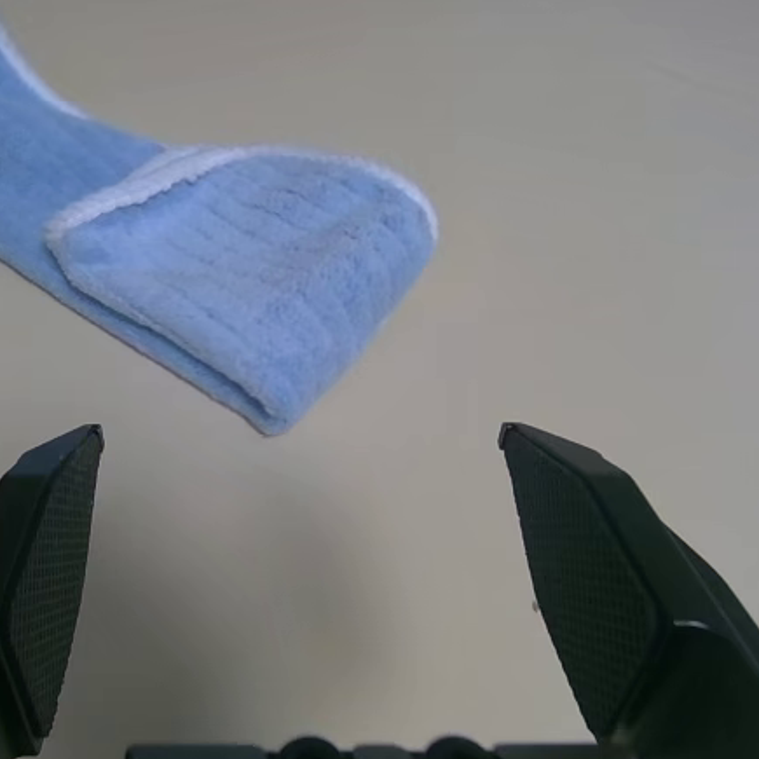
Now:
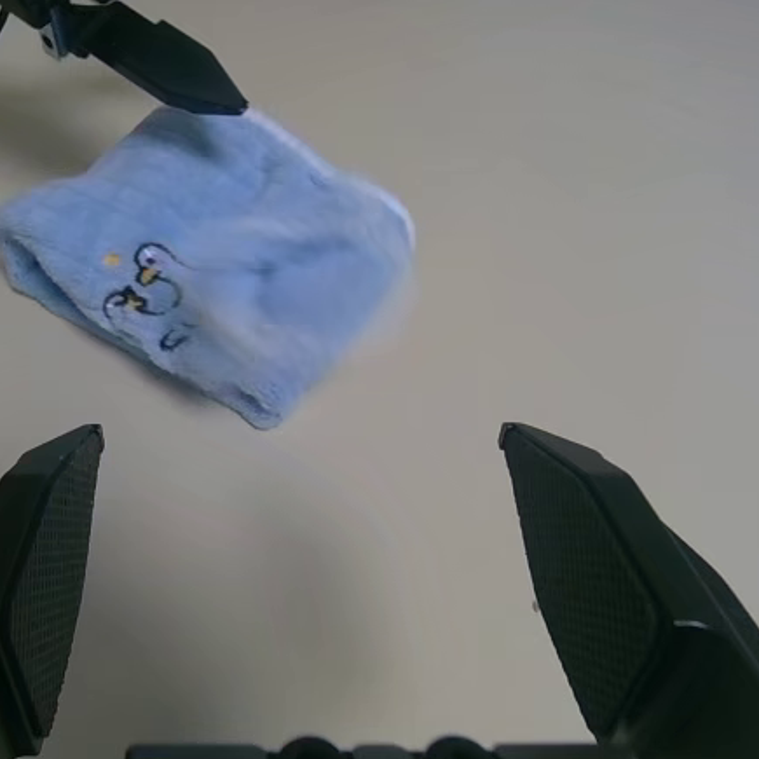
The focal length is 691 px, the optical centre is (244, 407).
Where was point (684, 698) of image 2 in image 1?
on the gripper
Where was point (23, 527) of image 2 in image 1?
on the gripper
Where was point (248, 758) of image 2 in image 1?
on the gripper
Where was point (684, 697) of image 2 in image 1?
on the gripper
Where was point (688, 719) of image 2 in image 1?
on the gripper
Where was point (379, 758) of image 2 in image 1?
on the gripper
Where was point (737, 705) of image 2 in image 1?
on the gripper
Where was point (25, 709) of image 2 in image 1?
on the gripper
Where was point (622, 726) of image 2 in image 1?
on the gripper
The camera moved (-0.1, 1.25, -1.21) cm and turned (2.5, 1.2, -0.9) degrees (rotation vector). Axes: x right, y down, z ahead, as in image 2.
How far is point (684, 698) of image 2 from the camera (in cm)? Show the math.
Same point in image 1: it moves with the camera, so can't triangulate
Depth ≈ 7.4 cm
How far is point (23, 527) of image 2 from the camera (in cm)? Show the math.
Same point in image 1: it moves with the camera, so can't triangulate
Depth ≈ 9.1 cm
